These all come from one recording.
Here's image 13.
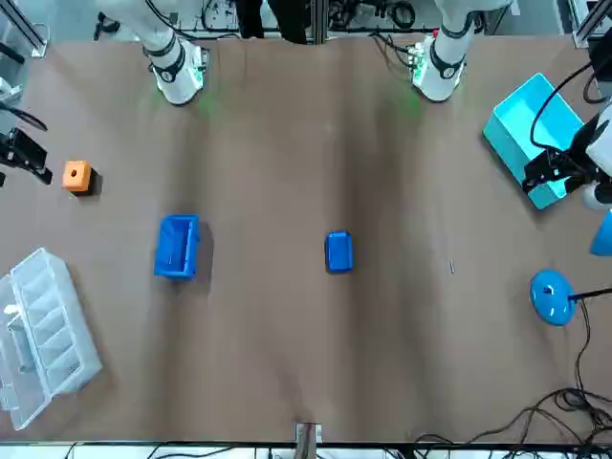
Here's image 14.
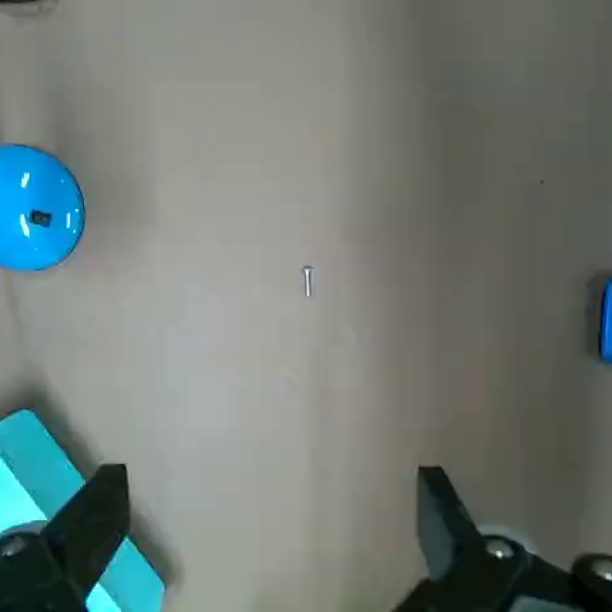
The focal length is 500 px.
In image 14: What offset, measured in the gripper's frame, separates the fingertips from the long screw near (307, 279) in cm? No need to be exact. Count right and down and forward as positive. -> [1, -4, 43]
